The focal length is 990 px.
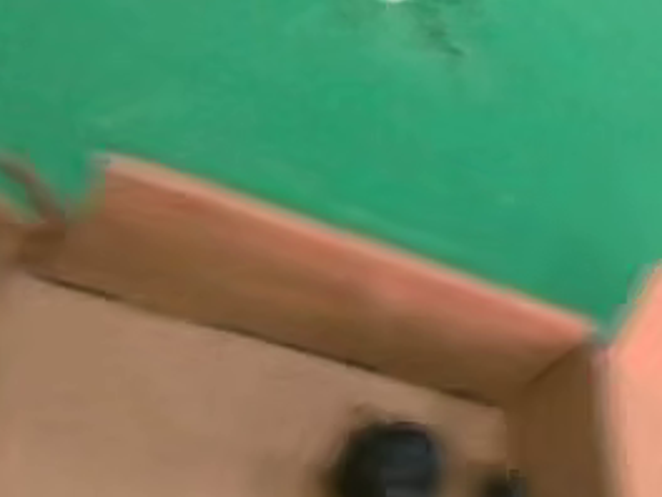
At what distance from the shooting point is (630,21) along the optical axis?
0.564 m

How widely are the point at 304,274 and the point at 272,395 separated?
0.148ft

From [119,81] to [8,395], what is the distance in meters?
0.118

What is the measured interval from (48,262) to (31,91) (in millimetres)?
67

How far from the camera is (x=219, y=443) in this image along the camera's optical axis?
11.97 inches

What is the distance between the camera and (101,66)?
1.136 ft

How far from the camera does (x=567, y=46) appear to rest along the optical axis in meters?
0.514

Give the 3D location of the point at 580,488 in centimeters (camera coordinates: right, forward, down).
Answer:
(8.5, 32.6, 8.2)

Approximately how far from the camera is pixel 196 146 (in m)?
0.353

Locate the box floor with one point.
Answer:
(81, 465)

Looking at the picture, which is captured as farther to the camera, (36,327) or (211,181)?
(211,181)

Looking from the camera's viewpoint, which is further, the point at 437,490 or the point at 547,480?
the point at 547,480

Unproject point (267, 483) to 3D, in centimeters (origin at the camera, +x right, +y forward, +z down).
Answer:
(-1.9, 30.6, 7.1)

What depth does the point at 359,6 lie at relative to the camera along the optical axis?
434 millimetres

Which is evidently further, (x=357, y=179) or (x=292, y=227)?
(x=357, y=179)

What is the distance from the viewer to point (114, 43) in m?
0.353

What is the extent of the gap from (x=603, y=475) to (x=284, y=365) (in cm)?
11.2

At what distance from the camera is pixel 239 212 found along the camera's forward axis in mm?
277
